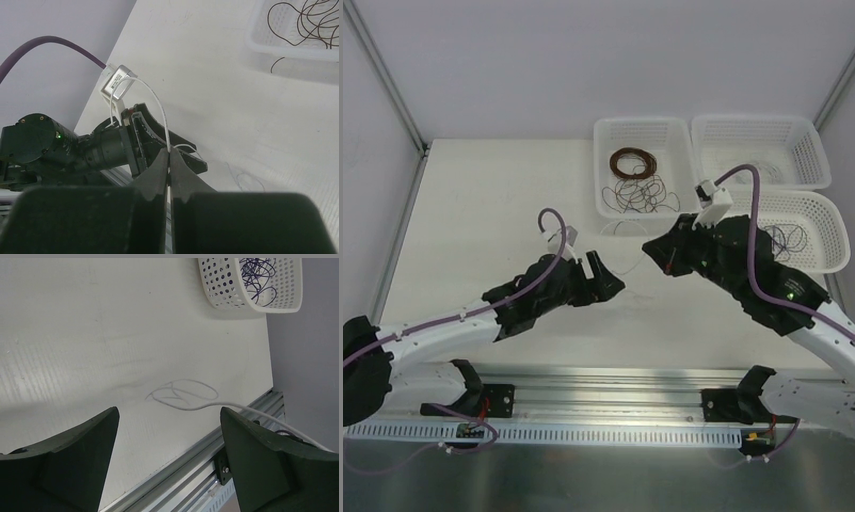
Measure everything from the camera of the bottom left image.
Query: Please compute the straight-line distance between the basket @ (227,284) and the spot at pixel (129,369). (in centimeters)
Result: 21.3 cm.
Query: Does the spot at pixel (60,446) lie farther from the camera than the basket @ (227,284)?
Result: No.
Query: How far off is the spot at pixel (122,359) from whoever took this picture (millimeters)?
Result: 273 mm.
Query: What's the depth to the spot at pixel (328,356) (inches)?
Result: 22.5 in.
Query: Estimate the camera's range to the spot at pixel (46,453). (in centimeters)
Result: 7.0 cm.
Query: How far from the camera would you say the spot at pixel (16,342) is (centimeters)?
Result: 19.4 cm.
